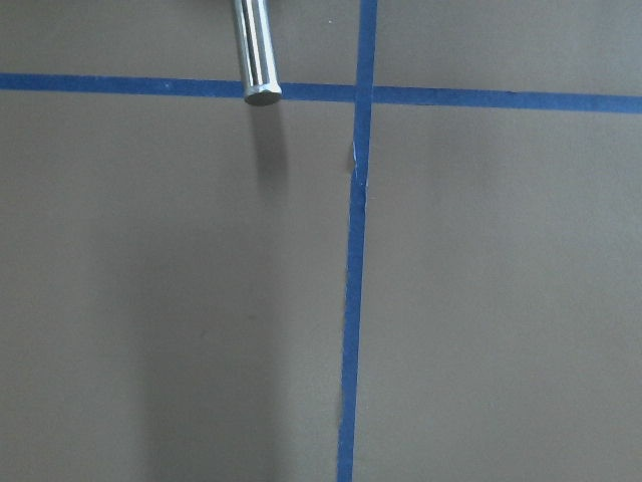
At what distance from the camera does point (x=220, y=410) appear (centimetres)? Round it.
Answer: About 29 cm from the camera.
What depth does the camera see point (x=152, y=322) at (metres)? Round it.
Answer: Point (x=152, y=322) sits about 0.29 m away.
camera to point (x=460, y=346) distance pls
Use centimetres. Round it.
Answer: 29 cm.
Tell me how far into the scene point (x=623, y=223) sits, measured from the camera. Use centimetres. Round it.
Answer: Depth: 28 cm.
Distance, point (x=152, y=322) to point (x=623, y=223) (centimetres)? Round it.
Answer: Estimated: 30 cm.
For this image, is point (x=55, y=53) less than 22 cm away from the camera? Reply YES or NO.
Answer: NO
